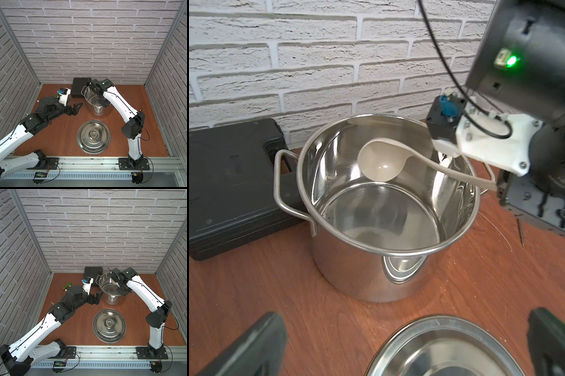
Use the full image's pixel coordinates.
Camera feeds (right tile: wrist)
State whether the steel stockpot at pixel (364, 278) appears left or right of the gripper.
left
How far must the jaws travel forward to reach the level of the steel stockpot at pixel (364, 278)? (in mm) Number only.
187
